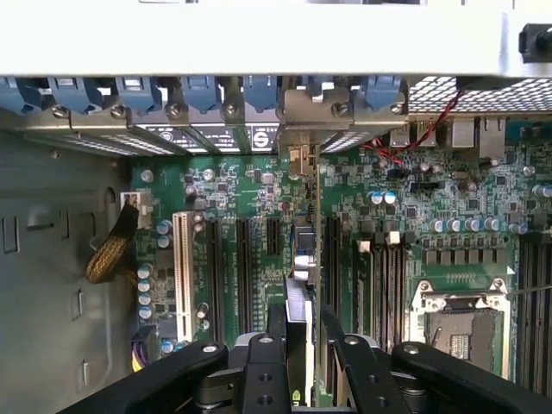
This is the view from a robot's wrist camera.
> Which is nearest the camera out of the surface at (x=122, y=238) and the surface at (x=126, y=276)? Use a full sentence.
Of the surface at (x=122, y=238) and the surface at (x=126, y=276), the camera is closer to the surface at (x=122, y=238).
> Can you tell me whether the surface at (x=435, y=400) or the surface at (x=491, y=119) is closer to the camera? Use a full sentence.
In this photo, of the surface at (x=435, y=400) and the surface at (x=491, y=119), the one closer to the camera is the surface at (x=435, y=400).
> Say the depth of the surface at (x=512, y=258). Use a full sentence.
The distance between the lens and the surface at (x=512, y=258) is 24.5 cm.
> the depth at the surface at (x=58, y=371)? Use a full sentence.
The camera sees the surface at (x=58, y=371) at a depth of 15.5 cm.
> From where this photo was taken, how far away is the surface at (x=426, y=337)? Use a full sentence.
By my estimate, the surface at (x=426, y=337) is 24.4 cm from the camera.
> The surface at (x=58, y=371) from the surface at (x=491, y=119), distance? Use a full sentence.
The 3D distance between the surface at (x=58, y=371) and the surface at (x=491, y=119) comes to 27.2 cm.
